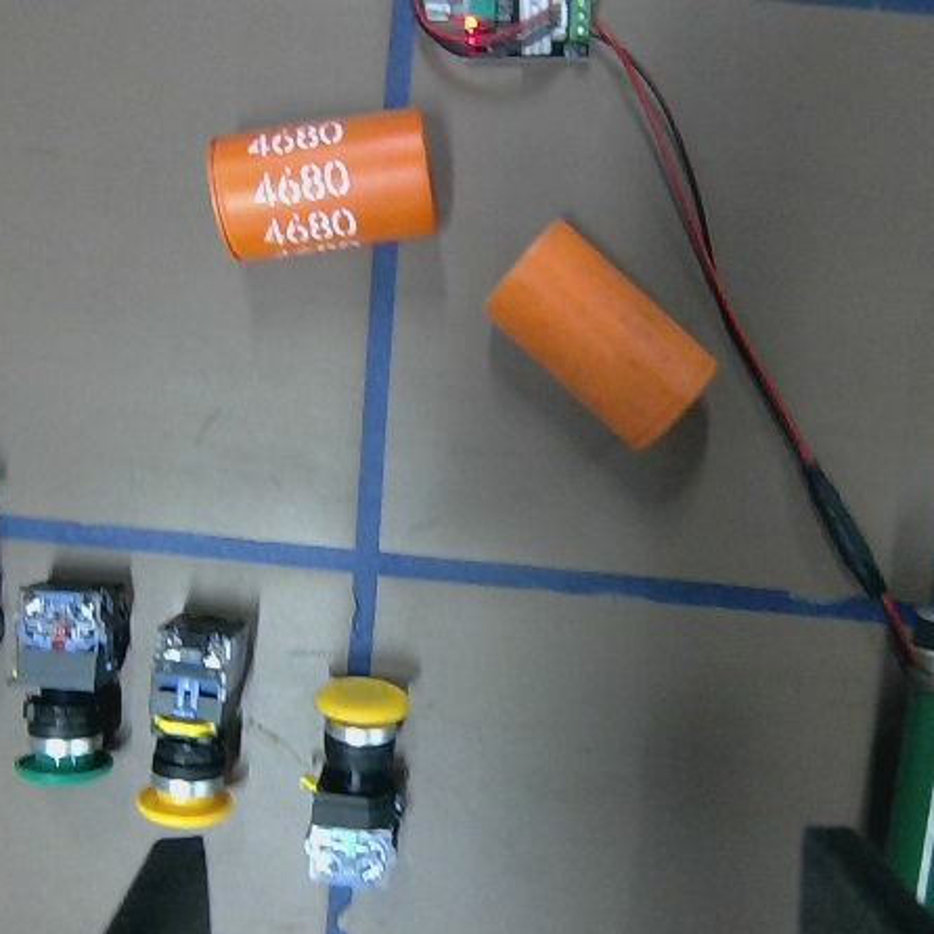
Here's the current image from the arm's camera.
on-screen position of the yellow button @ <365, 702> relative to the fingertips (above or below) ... Above.
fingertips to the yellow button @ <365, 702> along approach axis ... 21.7 cm.
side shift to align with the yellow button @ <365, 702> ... Left 3.6 cm.
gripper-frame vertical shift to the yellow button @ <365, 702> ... Down 4.5 cm.
